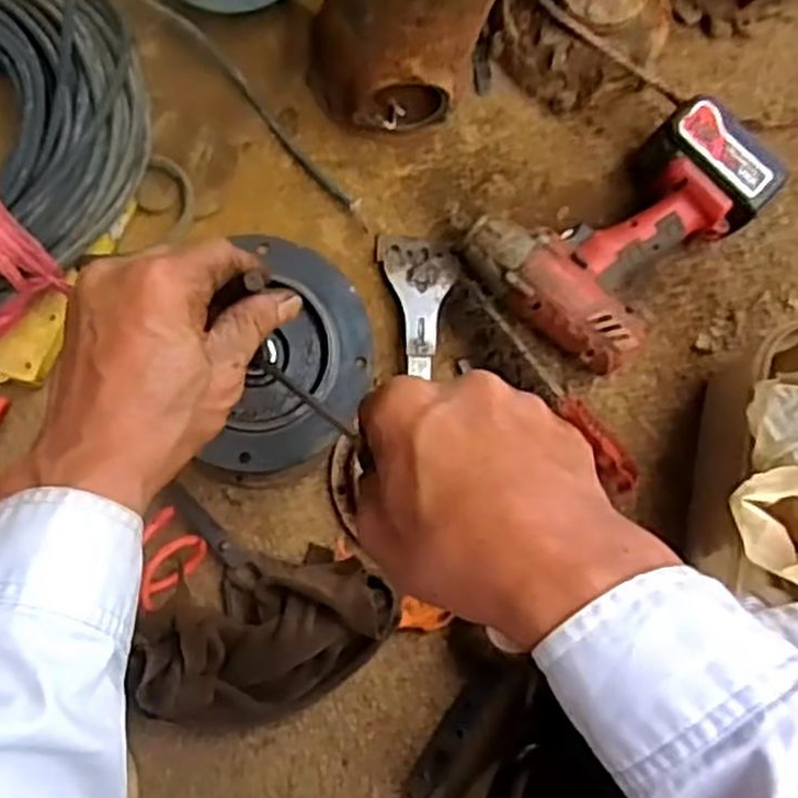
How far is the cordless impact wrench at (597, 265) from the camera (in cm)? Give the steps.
Edges: (722, 104), (522, 322)
Actual span parallel to the image plane ≈ 23.9 cm
Apparent span = sqrt((722 - 522)^2 + (322 - 104)^2) = 296 px
Focal length ≈ 830 px
Distance = focal length * actual span / apparent span = 830 * 23.9 / 296 = 67.0 cm
